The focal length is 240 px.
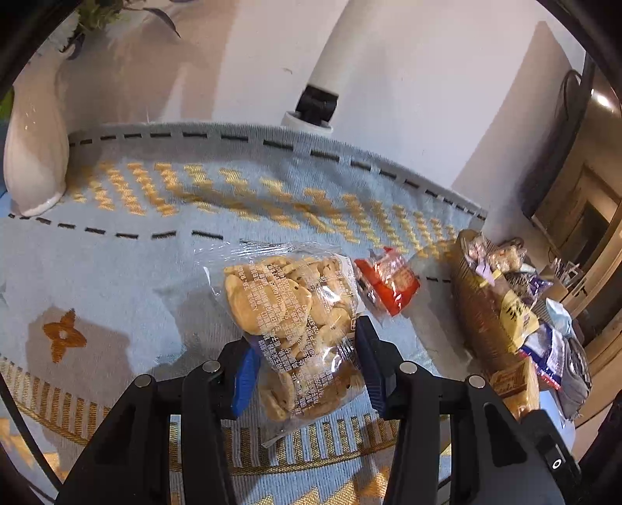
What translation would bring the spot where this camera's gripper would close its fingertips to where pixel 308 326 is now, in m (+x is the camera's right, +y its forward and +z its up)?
(0.000, -0.030, 0.006)

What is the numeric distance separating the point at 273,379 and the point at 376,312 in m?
0.135

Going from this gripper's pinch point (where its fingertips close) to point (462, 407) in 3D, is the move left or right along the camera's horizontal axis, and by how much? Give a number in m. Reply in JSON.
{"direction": "right", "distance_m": 0.051}

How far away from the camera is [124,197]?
0.182 m

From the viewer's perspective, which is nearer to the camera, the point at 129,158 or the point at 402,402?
the point at 402,402

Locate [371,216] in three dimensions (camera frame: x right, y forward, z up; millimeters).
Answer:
(69, 260, 49)

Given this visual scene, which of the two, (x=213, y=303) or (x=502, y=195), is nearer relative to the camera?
(x=213, y=303)

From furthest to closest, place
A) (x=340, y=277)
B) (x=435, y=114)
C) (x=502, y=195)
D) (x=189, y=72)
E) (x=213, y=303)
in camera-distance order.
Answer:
1. (x=502, y=195)
2. (x=435, y=114)
3. (x=189, y=72)
4. (x=213, y=303)
5. (x=340, y=277)

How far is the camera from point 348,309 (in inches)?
4.27

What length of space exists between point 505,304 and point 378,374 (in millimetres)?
182

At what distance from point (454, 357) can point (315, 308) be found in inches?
7.94

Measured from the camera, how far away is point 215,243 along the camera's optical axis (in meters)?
0.175

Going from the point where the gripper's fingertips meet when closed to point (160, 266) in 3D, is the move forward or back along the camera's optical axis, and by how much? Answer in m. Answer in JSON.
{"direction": "forward", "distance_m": 0.023}

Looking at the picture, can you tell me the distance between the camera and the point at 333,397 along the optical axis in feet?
0.307

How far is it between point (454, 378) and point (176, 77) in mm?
431

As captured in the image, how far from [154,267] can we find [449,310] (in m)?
0.317

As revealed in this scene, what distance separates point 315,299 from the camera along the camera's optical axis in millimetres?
105

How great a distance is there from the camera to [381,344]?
93 mm

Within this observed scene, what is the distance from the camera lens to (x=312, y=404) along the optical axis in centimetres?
9.1

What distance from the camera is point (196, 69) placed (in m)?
0.172

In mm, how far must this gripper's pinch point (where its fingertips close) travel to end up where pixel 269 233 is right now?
103

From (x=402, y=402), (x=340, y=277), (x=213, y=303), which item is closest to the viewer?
(x=402, y=402)

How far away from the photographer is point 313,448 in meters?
0.111

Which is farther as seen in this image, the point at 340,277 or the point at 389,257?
the point at 389,257

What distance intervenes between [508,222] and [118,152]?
70.7 centimetres

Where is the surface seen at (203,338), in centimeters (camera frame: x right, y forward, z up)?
(-6.7, 13.5, -4.9)

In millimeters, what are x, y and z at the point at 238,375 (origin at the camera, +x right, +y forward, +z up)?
(-25, 74, -40)
